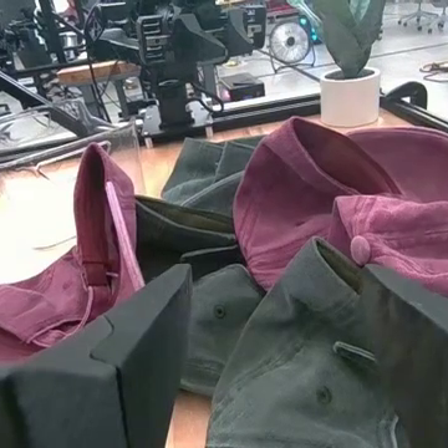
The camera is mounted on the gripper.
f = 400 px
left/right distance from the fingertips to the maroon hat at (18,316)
It comes to 18 cm left.

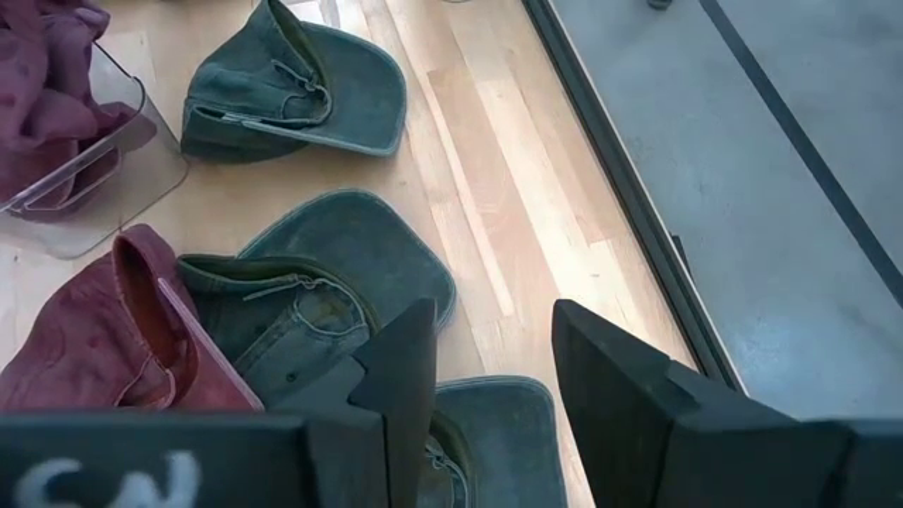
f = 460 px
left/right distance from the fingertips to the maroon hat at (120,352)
It comes to 29 cm left.

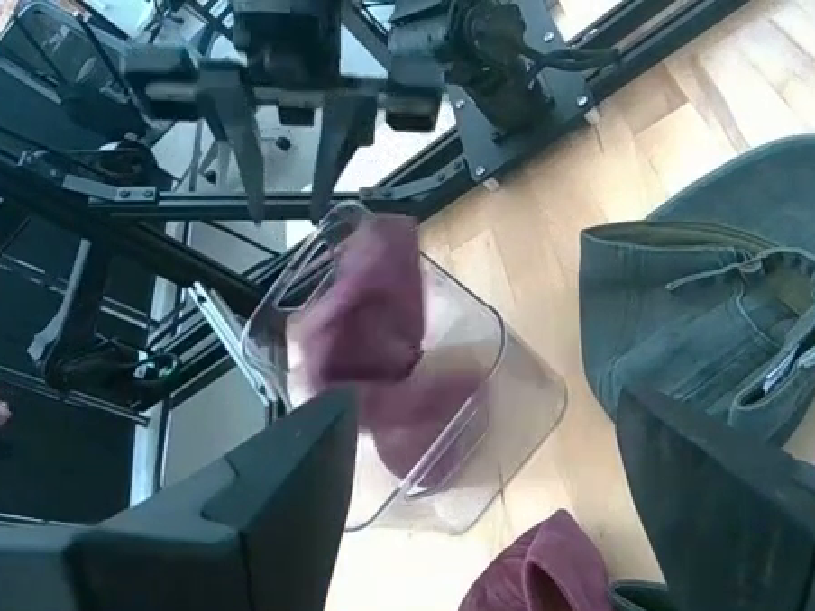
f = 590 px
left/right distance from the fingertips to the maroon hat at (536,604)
It comes to 4 cm right.

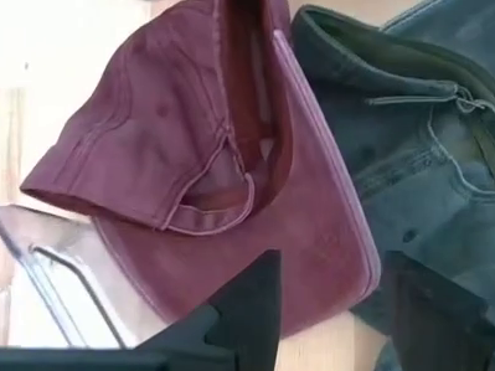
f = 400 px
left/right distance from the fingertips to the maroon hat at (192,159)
It comes to 7 cm left.

